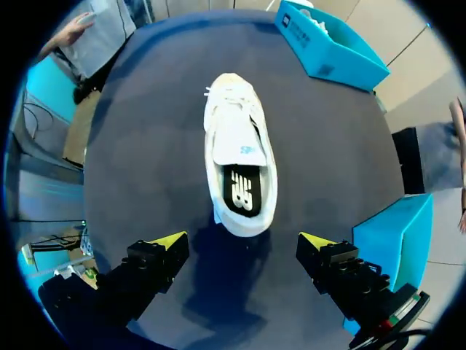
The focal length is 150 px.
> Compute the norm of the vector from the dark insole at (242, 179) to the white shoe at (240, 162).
Approximately 58 mm.
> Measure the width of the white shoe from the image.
85 mm
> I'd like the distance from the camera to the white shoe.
It's about 175 mm away.
